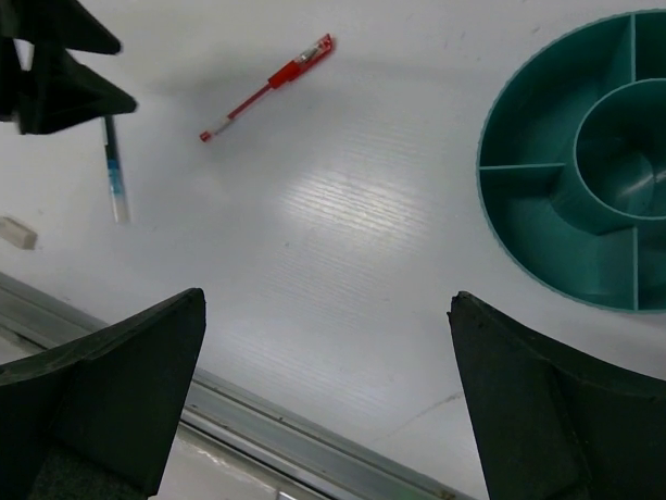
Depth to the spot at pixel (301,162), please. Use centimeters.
About 36.7 cm.
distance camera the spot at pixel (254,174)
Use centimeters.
Roughly 38.3 cm from the viewpoint.
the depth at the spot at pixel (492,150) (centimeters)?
The spot at pixel (492,150) sits about 23.9 cm away.
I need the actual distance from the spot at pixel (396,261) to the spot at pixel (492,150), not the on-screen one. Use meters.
Around 0.124 m.
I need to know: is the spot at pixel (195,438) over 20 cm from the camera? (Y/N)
Y
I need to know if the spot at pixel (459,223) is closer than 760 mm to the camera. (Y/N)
Y
